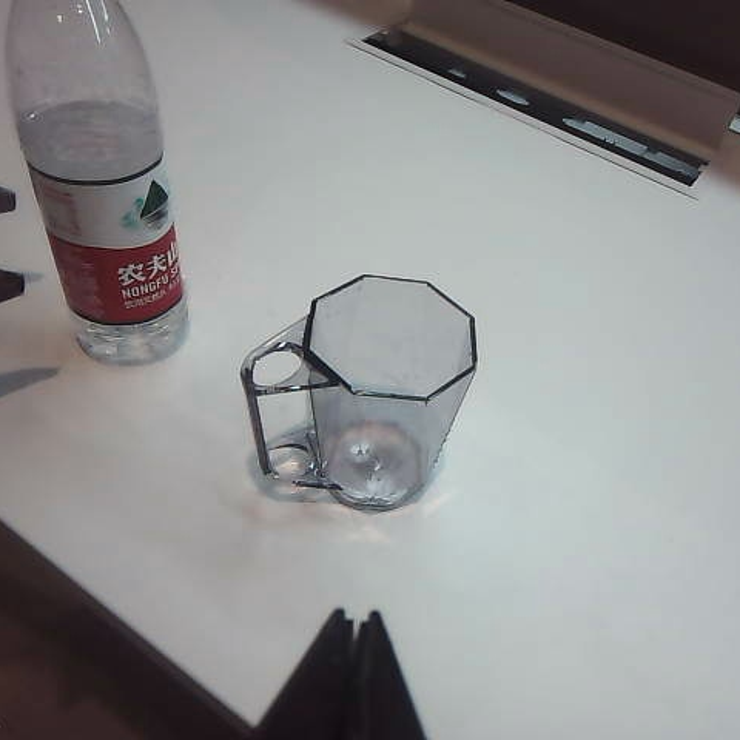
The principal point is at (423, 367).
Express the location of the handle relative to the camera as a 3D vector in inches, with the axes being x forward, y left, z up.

[11.7, 1.9, -0.2]

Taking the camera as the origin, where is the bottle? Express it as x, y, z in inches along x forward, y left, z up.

[11.9, 5.7, 4.4]

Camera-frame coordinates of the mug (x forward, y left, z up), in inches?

[14.0, 0.8, 0.4]

